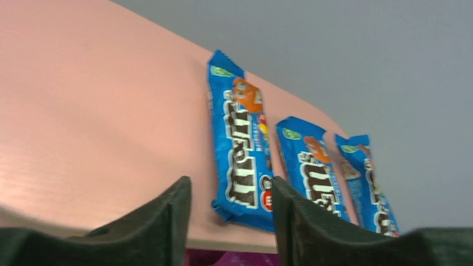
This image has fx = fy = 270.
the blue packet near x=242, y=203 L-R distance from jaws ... 0.7 centimetres right.
